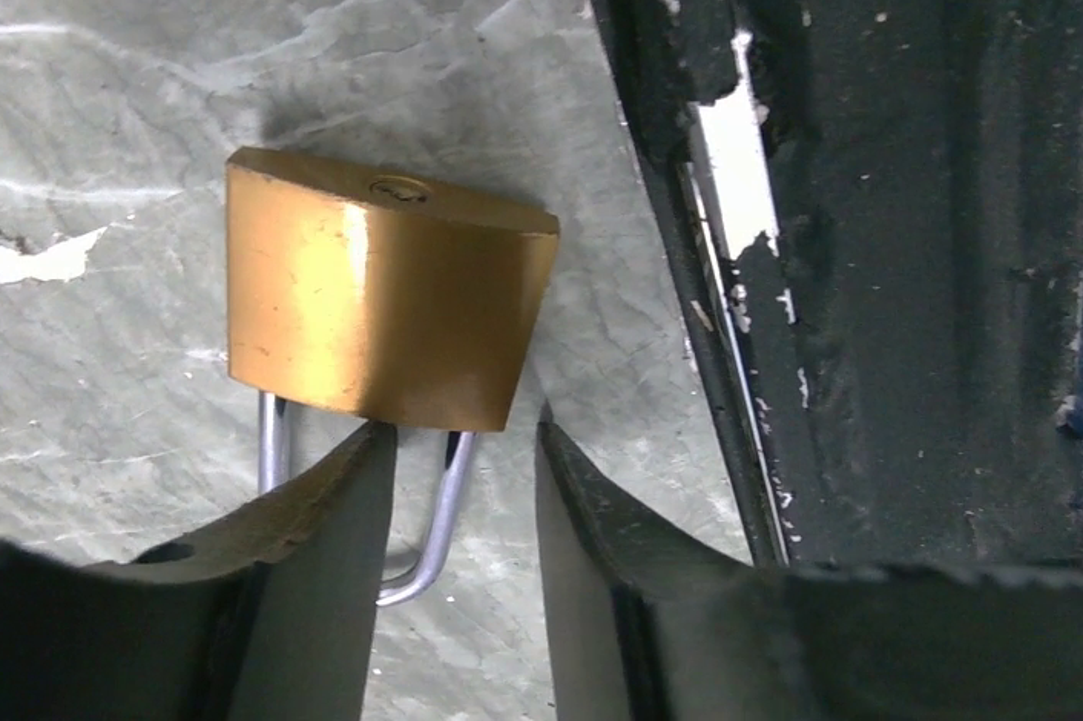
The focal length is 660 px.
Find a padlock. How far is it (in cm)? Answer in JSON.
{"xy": [391, 264], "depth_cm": 10.9}
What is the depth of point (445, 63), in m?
0.110
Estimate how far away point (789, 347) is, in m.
0.134
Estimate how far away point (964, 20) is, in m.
0.100
